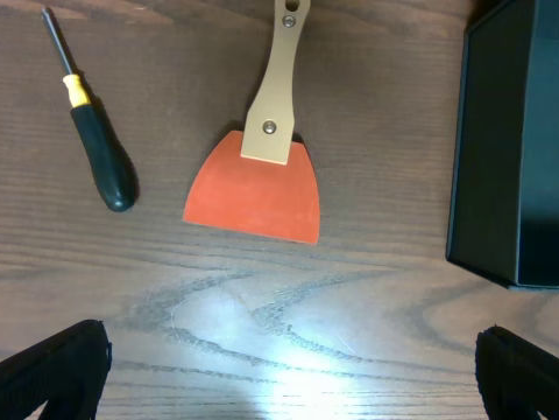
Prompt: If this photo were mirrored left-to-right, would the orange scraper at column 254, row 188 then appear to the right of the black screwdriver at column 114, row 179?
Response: no

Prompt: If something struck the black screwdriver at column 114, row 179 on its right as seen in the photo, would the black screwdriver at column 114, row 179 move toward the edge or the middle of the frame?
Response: the edge

